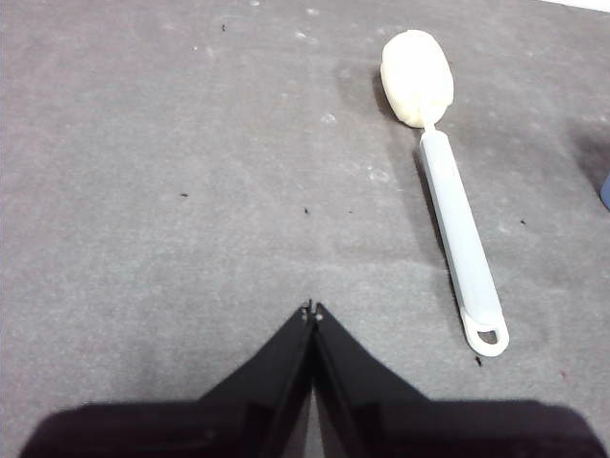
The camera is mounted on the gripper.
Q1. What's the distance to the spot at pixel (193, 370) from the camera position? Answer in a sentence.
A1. The camera sees the spot at pixel (193, 370) at a depth of 0.185 metres.

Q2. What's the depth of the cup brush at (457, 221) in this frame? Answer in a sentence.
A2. From the viewpoint of this photo, the cup brush at (457, 221) is 0.255 metres away.

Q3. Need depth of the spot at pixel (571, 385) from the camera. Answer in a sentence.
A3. The image puts the spot at pixel (571, 385) at a depth of 0.206 metres.

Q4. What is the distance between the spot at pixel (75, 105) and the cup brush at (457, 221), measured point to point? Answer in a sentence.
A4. The cup brush at (457, 221) lies at a distance from the spot at pixel (75, 105) of about 0.265 metres.

